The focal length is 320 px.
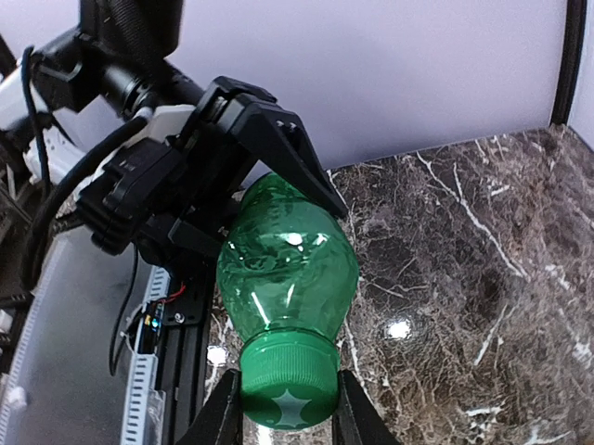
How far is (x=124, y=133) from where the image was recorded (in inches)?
4.42

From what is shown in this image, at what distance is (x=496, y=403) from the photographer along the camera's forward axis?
24.4cm

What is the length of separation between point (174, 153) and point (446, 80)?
50.5cm

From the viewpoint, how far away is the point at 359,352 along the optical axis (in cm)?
33.4

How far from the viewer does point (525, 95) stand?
46.7 cm

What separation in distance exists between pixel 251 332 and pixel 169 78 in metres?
0.17

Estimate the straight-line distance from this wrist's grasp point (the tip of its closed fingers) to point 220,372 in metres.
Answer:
0.31

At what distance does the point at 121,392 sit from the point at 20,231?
10.941ft

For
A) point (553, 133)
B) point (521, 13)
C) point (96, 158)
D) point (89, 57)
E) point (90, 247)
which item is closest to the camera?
point (96, 158)

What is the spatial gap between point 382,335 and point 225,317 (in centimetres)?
20.7

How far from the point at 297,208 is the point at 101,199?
0.284 feet

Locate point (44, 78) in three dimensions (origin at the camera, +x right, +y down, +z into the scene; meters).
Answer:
(-0.189, -0.112, 0.178)

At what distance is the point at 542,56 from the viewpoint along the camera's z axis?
1.325ft

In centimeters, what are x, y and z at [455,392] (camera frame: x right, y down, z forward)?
(17.5, 17.7, 27.0)

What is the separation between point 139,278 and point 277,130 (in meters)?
0.45

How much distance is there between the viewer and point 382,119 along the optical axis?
0.52 m

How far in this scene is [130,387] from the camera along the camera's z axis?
37.2 centimetres

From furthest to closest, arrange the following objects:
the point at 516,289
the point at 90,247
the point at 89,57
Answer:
the point at 90,247 → the point at 516,289 → the point at 89,57

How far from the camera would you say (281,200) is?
156 millimetres

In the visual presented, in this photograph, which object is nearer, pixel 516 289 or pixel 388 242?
pixel 516 289

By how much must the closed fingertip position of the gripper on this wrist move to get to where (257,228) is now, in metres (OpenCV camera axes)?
(-0.014, -0.050, 0.044)

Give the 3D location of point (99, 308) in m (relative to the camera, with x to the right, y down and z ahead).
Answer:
(-0.338, 0.152, 0.487)

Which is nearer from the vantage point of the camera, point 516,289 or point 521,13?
point 516,289

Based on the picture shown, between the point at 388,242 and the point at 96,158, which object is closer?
the point at 96,158

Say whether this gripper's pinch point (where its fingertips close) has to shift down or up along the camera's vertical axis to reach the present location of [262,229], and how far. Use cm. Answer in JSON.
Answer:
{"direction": "up", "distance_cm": 4.9}

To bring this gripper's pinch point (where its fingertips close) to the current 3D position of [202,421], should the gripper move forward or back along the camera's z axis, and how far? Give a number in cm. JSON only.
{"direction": "back", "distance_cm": 3.0}

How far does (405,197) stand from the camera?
45.8 centimetres
